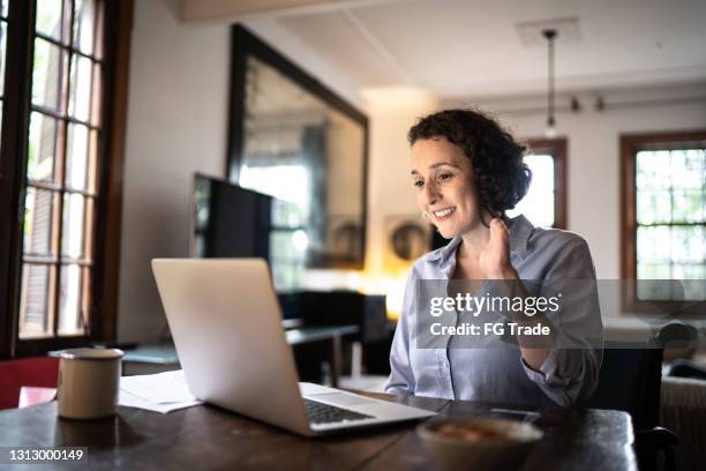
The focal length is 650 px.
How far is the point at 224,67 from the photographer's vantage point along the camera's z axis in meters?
4.25

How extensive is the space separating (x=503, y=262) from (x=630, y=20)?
4.14 meters

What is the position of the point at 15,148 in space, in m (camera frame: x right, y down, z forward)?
(-1.38, -0.36, 2.66)

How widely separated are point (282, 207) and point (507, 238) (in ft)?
11.1

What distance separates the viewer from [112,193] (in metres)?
3.23

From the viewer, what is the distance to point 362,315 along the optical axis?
17.5 ft

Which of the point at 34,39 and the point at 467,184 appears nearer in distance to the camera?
the point at 467,184

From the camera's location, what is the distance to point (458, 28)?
4840 millimetres

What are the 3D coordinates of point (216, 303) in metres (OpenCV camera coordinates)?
(-0.21, 0.10, 0.98)

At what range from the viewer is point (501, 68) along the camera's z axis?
5.82 meters

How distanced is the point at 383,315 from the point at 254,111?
2.44m

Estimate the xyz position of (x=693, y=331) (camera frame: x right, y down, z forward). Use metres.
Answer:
(1.81, 0.51, 3.44)

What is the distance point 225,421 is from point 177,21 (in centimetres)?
327

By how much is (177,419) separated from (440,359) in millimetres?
629

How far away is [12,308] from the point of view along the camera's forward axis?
2676mm

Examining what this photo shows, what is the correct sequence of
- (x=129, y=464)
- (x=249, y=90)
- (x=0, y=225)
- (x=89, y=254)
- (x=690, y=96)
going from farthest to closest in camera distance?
1. (x=690, y=96)
2. (x=249, y=90)
3. (x=89, y=254)
4. (x=0, y=225)
5. (x=129, y=464)

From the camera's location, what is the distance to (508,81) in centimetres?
623

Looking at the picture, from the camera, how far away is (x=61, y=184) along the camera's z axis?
2973mm

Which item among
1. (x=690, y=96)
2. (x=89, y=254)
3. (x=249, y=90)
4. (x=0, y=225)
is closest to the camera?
(x=0, y=225)

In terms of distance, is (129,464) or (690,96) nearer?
(129,464)

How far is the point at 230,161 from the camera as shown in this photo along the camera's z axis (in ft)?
14.0

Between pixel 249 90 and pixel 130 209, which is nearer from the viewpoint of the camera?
pixel 130 209

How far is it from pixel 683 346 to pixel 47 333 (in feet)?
13.1
